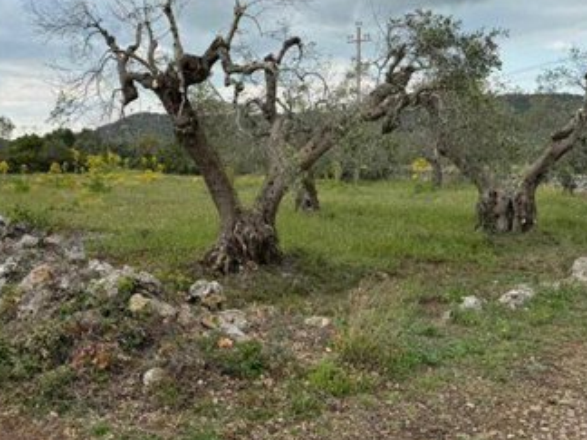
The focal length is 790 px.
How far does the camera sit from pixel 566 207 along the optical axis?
2983cm

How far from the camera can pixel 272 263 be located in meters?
14.1

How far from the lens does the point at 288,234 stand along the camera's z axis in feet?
60.4

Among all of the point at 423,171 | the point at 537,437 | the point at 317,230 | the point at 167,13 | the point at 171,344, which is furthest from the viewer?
the point at 423,171

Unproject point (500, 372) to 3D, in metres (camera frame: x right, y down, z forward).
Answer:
(1.94, 1.42, 7.72)

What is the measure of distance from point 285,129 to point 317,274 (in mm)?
3039

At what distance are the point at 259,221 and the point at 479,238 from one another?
7.20m

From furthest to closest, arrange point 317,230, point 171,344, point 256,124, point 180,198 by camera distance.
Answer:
1. point 180,198
2. point 317,230
3. point 256,124
4. point 171,344

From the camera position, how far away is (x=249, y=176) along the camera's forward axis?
45.2 m

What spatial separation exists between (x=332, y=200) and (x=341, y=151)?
1291 cm

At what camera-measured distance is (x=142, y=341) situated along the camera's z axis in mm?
7551

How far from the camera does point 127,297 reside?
8279 mm

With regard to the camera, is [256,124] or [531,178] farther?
[531,178]

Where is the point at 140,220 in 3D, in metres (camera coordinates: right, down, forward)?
(-4.09, -0.01, 21.09)

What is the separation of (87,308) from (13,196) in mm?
22372

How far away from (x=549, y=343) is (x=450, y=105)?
28.2ft

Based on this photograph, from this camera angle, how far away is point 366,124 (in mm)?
15885

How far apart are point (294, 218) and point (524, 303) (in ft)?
38.9

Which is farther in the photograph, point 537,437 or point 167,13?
point 167,13

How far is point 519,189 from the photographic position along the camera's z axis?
20802 mm

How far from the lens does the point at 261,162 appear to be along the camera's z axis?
23.3m

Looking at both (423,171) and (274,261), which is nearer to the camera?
(274,261)

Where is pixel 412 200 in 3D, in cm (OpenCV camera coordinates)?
(477, -83, 3230)
